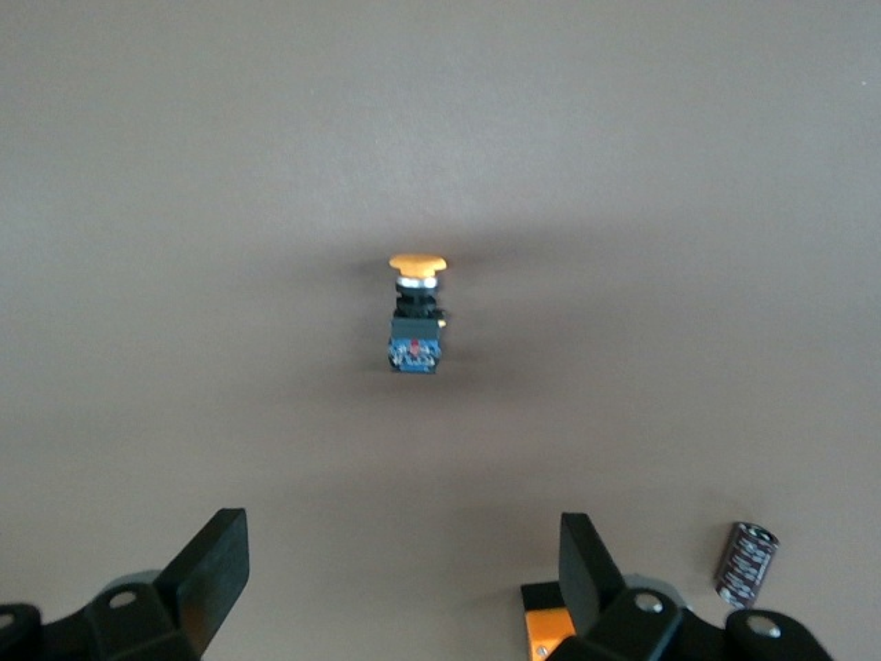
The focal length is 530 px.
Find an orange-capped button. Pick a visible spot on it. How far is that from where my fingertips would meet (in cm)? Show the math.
Where the fingertips would meet: at (409, 526), depth ≈ 16.4 cm
Orange-capped button: at (416, 310), depth ≈ 36.8 cm
Ahead = object depth - fingertip depth = 36.8 - 16.4 = 20.4 cm
Right of the fingertips ≈ -0.8 cm
Down from the fingertips ≈ -7.5 cm
Distance = √(ahead² + right² + down²) = √(20.4² + (-0.8)² + (-7.5)²) = 21.7 cm
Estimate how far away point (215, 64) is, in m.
0.35
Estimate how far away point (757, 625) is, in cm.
9.5
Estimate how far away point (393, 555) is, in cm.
44.6
